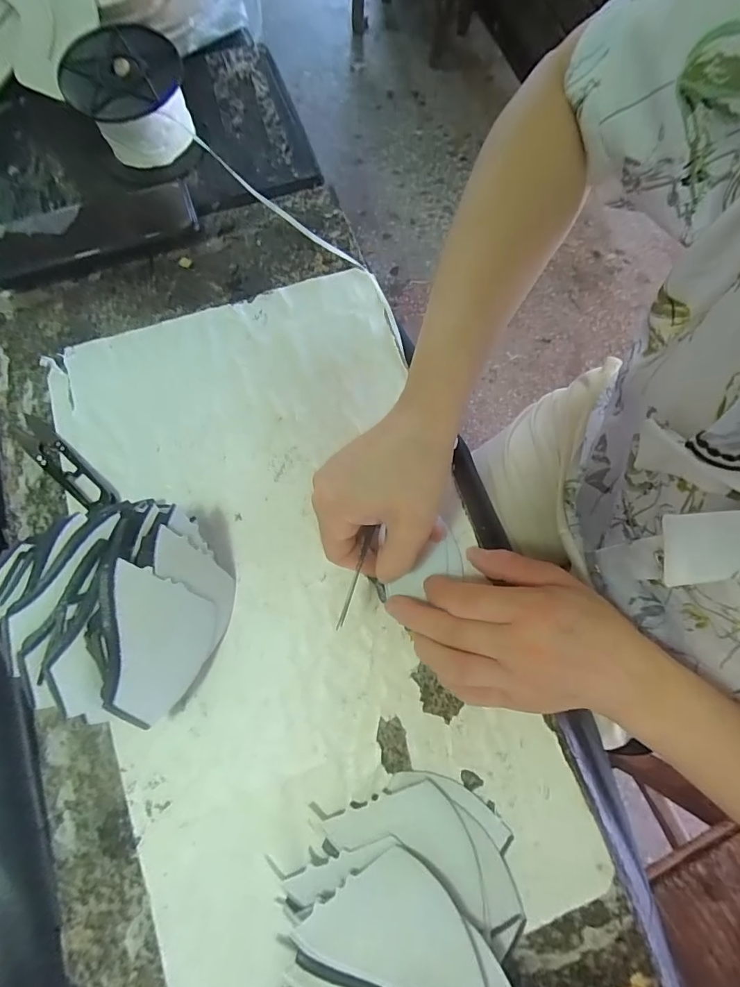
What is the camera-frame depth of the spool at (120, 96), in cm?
38.4
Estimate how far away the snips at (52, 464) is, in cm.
32.0
